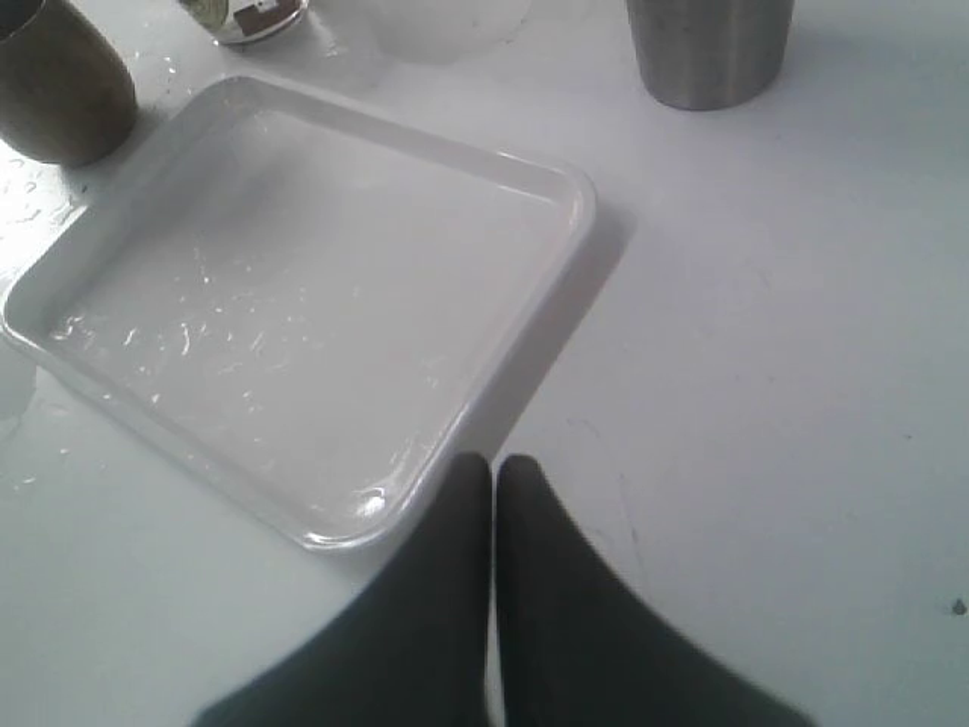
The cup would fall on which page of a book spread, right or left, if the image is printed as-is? Right
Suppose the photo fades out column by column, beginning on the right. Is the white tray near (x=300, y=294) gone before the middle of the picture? No
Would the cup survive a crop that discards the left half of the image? Yes
